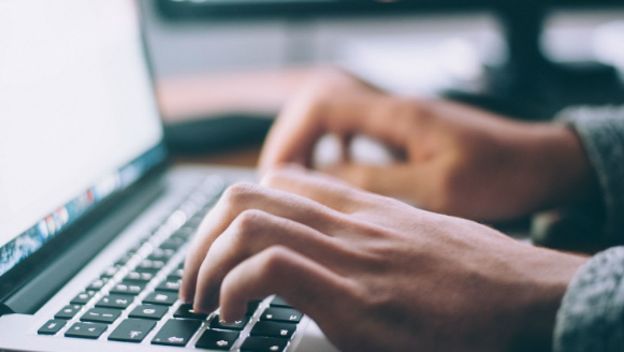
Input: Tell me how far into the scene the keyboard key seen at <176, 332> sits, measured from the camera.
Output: 36.0cm
